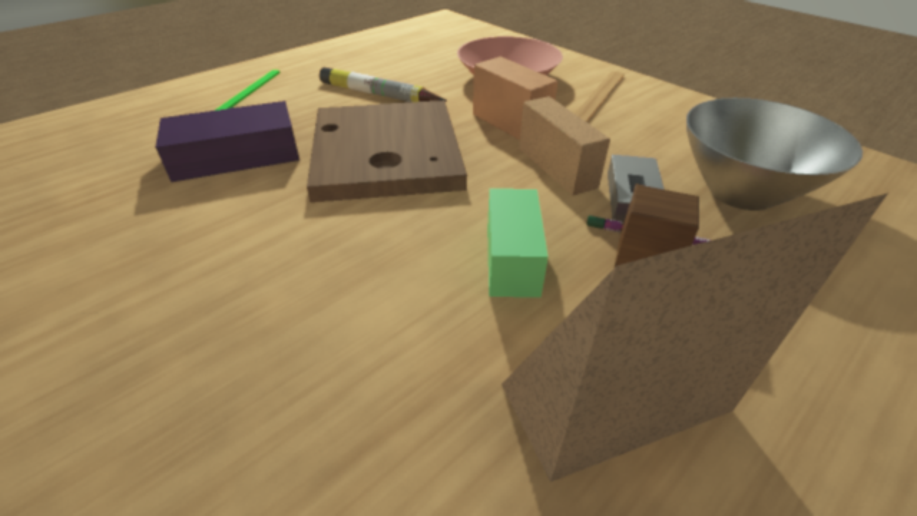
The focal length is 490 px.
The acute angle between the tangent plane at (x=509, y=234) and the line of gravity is 90°.
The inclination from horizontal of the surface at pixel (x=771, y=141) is 57°.
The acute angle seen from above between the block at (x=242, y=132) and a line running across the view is 20°.
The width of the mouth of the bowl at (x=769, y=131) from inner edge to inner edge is 10.6 centimeters.
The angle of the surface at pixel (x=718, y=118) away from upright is 28°.
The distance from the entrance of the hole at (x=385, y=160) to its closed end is 0.8 centimeters.
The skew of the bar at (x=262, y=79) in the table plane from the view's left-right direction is 75°.
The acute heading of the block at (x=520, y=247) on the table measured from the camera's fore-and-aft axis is 1°.
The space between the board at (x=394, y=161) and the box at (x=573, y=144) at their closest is 5.3 centimeters.
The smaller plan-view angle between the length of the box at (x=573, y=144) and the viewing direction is 26°.
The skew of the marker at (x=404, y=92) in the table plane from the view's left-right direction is 25°.
